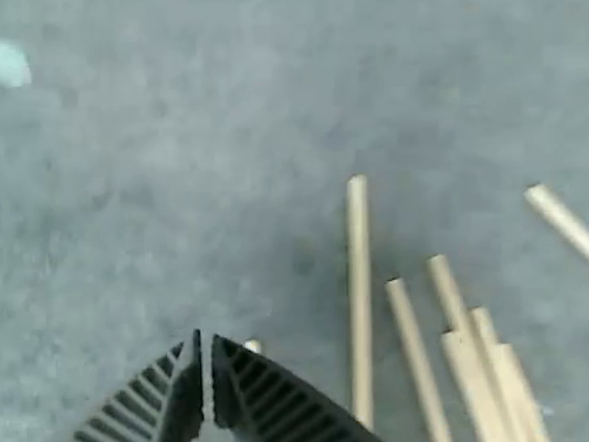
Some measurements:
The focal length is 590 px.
The point at (297, 85) has a depth from the camera of 20.3 centimeters.
Out of the loose chopsticks at (419, 362) and the point at (363, 441), closest to the camera is the point at (363, 441).
Looking through the camera, the point at (270, 349) is about 19.8 centimeters away.
Taking depth into account, the loose chopsticks at (419, 362) and the point at (374, 428) are 2.7 centimeters apart.
